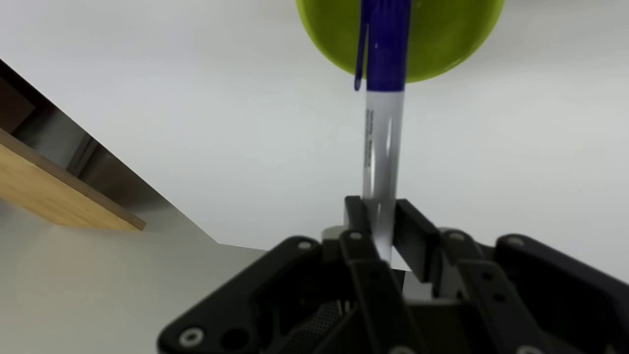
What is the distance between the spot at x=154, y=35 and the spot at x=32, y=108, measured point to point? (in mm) 1642 millimetres.
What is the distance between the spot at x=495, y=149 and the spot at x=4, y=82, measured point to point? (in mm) 1849 millimetres.
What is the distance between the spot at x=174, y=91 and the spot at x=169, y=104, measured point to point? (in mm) 29 millimetres.
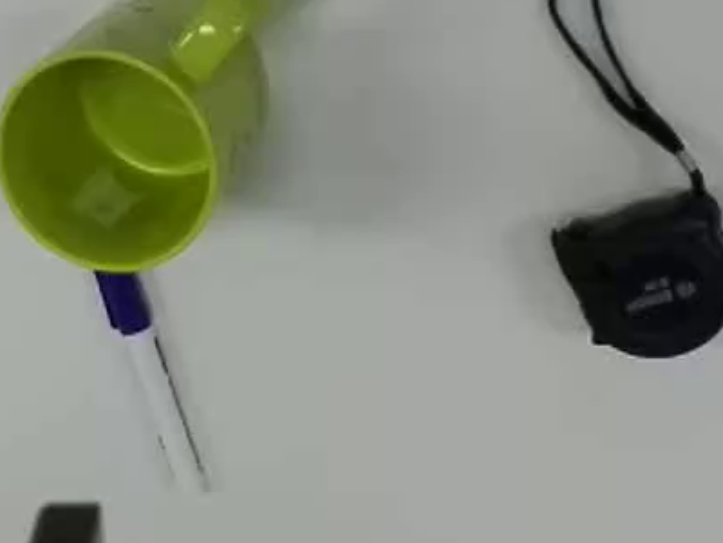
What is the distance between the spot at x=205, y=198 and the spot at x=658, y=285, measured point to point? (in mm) 183 millimetres.
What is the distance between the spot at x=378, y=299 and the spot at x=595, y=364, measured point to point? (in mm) 100 millimetres.
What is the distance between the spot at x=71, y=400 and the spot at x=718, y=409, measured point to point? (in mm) 302 millimetres.
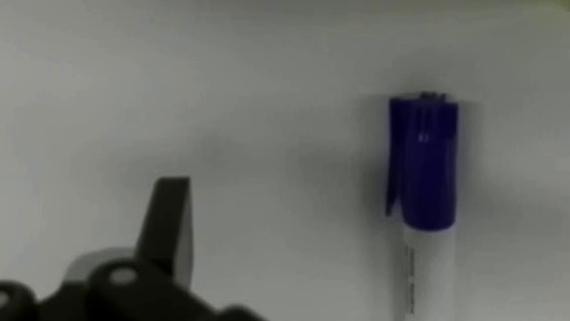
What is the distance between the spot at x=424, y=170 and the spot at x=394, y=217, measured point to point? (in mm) 28 millimetres.
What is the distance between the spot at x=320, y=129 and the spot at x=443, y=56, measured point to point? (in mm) 41 millimetres.
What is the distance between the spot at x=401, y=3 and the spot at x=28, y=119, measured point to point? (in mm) 114 millimetres.
